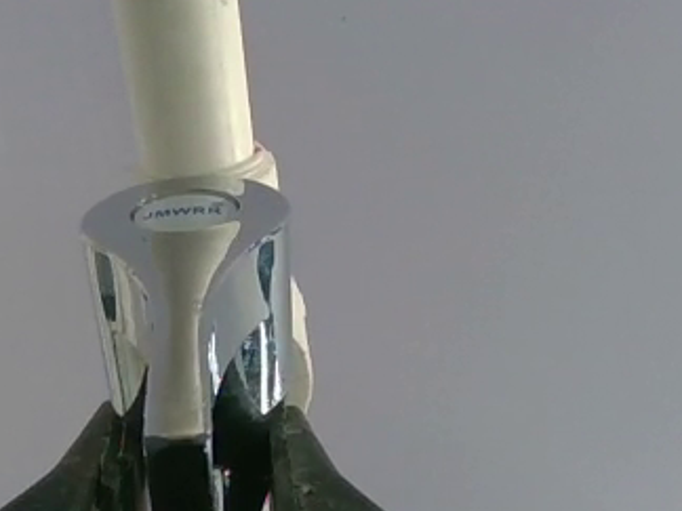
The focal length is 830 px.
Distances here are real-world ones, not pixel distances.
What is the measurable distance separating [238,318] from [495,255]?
0.45m

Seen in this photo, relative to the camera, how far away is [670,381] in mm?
610

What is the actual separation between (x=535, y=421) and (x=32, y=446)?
0.37 metres

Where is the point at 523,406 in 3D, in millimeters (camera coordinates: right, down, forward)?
(129, 109, 605)

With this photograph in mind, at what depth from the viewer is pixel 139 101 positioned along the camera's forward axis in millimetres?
159

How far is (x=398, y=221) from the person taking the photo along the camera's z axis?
0.56 m

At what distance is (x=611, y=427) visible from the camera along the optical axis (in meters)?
0.62

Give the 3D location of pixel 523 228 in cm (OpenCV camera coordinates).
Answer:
(11.9, -1.7, 56.8)

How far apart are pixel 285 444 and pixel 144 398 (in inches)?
1.23

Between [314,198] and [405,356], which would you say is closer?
[314,198]

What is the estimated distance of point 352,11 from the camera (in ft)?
1.71

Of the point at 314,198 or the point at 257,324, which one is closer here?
the point at 257,324

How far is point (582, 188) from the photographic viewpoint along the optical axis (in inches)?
22.21

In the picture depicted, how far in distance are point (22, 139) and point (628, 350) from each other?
437 mm

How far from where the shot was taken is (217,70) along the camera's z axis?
156mm

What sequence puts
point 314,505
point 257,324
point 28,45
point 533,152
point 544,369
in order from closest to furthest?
point 314,505 → point 257,324 → point 28,45 → point 533,152 → point 544,369

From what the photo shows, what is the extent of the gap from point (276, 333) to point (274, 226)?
20 millimetres

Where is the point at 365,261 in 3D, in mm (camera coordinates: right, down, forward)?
(15, 5, 563)

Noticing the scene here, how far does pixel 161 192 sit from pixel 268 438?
5.3 centimetres

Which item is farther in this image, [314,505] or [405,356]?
[405,356]

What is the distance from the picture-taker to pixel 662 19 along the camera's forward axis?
54.1 cm

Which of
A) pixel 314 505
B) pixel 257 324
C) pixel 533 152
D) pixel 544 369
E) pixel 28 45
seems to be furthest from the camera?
pixel 544 369

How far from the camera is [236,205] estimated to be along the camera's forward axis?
156 millimetres
